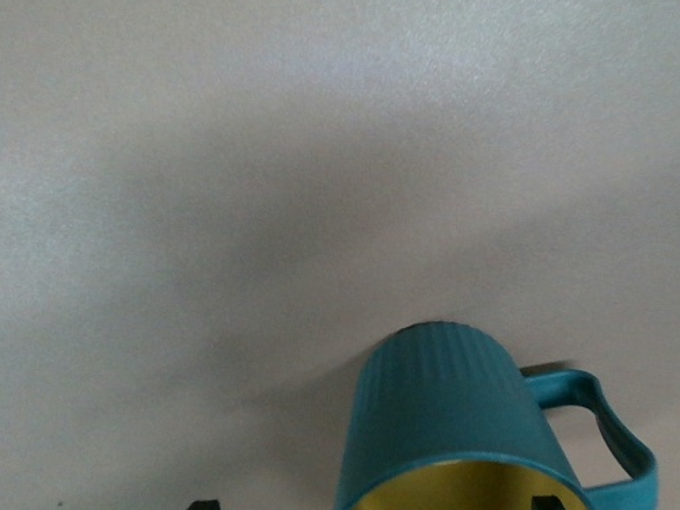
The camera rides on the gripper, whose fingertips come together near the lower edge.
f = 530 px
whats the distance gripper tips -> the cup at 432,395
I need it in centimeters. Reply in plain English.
The gap from the gripper tips to the cup at 432,395 is around 3.8 cm.
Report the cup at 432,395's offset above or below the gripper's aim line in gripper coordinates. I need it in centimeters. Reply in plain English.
In the gripper's own frame, the vertical correction needed to align with the cup at 432,395 is 3.3 cm up.
